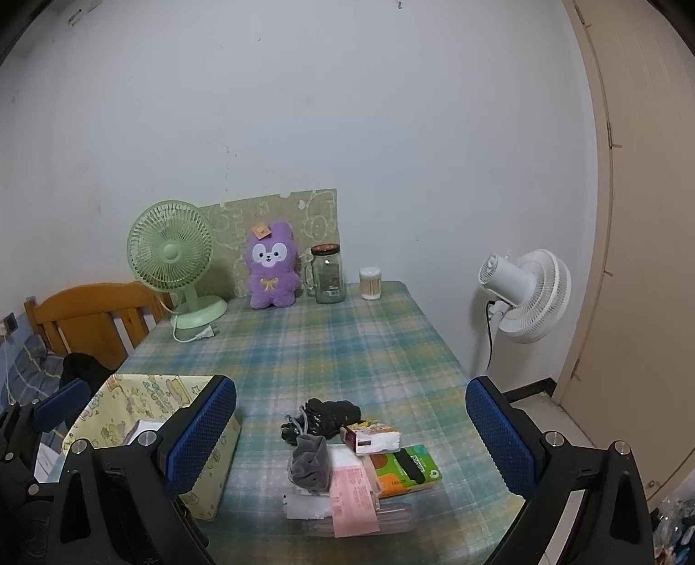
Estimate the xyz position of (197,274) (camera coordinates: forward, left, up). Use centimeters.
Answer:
(60.8, 36.0, 2.3)

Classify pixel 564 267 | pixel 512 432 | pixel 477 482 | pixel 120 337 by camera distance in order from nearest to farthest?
pixel 512 432 → pixel 477 482 → pixel 564 267 → pixel 120 337

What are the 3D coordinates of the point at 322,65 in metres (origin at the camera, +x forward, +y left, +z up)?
(0.605, 0.070, 0.602)

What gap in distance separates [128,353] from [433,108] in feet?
4.420

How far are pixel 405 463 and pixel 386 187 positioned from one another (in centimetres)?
68.0

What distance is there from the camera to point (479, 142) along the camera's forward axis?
2.357 ft

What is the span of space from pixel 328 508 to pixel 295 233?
0.678m

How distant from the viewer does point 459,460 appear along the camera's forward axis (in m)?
0.267

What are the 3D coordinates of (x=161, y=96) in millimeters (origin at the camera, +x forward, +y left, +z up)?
(562, 554, 565)

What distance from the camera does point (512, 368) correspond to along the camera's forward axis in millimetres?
1053

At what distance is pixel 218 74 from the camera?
1.875 feet

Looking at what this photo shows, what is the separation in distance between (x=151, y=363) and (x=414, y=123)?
2.952 feet

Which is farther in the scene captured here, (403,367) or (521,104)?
(521,104)

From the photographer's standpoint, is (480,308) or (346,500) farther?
(480,308)

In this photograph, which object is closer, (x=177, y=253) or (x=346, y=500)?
(x=346, y=500)

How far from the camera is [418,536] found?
0.605 ft

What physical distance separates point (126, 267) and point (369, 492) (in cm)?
94.6

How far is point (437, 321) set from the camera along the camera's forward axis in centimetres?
91.3

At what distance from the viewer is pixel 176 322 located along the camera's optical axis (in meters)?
0.641

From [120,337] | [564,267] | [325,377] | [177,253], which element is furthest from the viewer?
[120,337]

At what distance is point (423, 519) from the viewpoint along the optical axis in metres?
0.203

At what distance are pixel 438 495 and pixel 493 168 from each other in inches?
34.24

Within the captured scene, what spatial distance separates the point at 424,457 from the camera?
25.7 cm
